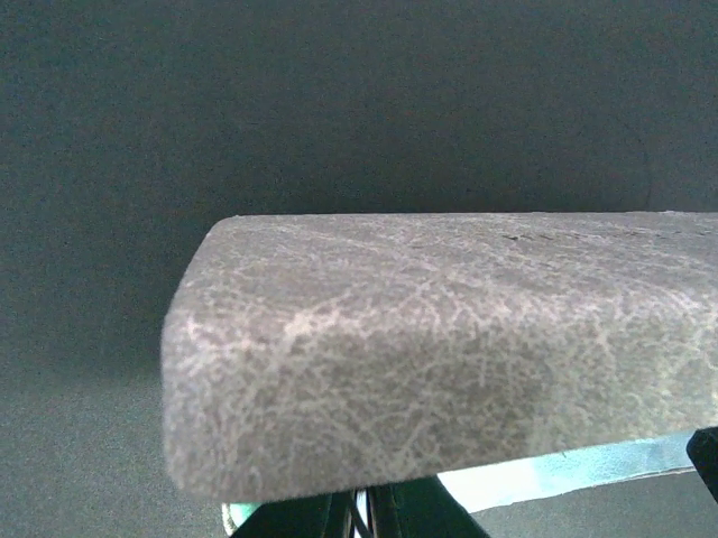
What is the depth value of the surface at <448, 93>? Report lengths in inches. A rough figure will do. about 5 inches
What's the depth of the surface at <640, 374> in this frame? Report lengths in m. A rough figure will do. about 0.05 meters
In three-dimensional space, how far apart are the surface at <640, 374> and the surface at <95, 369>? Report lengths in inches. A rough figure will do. about 5 inches
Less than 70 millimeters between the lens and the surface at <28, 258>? no
